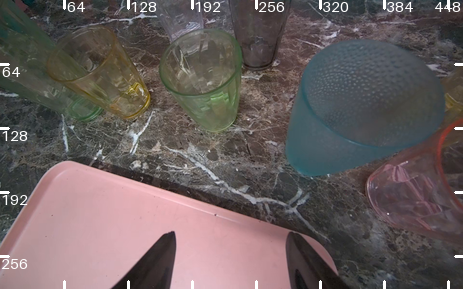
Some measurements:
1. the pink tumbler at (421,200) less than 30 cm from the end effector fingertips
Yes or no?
yes
